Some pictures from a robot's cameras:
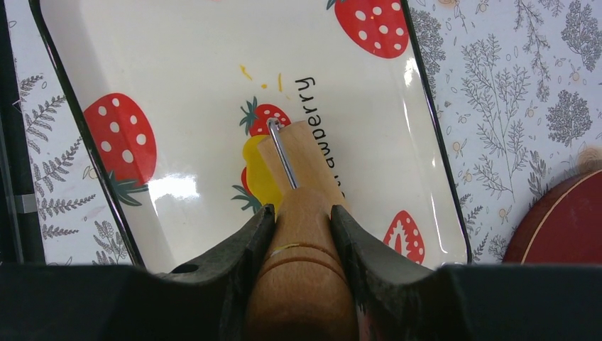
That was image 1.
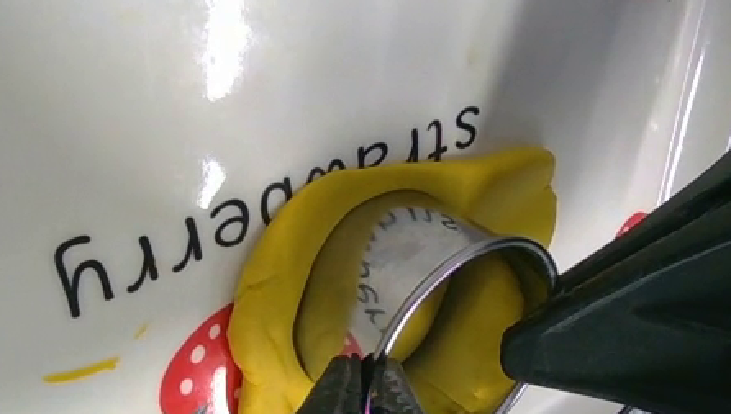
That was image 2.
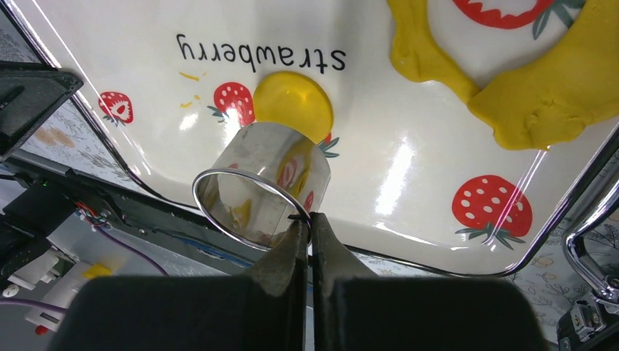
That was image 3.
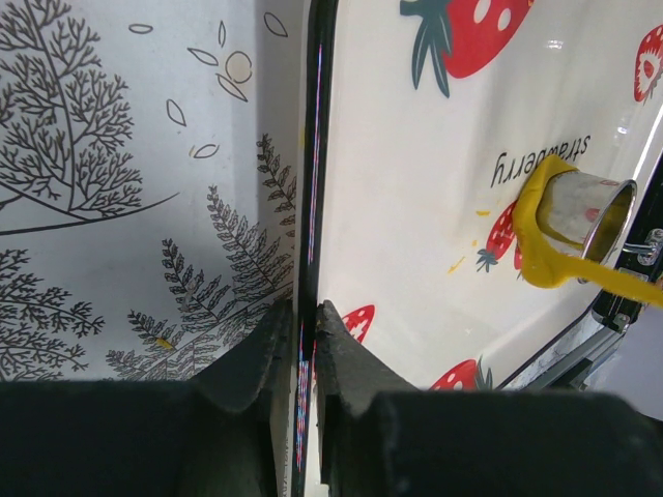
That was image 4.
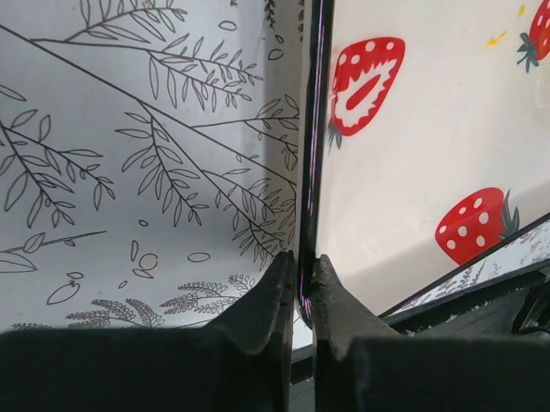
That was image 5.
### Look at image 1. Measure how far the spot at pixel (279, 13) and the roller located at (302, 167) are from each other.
Roughly 13.2 cm

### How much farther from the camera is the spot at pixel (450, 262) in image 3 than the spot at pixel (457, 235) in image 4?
3.8 cm

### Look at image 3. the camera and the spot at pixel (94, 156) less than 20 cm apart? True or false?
False

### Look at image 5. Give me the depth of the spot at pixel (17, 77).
Roughly 8.7 cm

